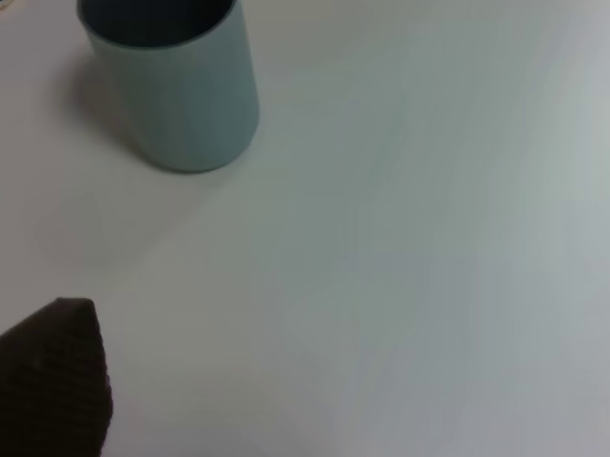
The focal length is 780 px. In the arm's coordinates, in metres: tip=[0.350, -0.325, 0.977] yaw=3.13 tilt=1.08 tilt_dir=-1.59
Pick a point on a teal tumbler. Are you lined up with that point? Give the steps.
Teal tumbler: at (176, 56)
Where the gripper would land if lowered vertically: below the picture
Error right in the picture ≈ -0.096 m
Error up in the picture ≈ 0.181 m
Picture right, in the arm's axes = (cos(yaw), sin(yaw)) = (cos(3.13), sin(3.13)) = (-1.000, 0.012)
Picture up, in the arm's axes = (-sin(yaw), cos(yaw)) = (-0.012, -1.000)
Move = error right · picture right + error up · picture up = -0.096 · (-1.000, 0.012) + 0.181 · (-0.012, -1.000) = (0.094, -0.182) m
New position = tip + move = (0.350, -0.325) + (0.094, -0.182) = (0.444, -0.507) m
Distance to move = √(0.094² + (-0.182)²) = 0.205 m
Lined up (within 0.02 m)? 0.205 ≥ 0.02, so no
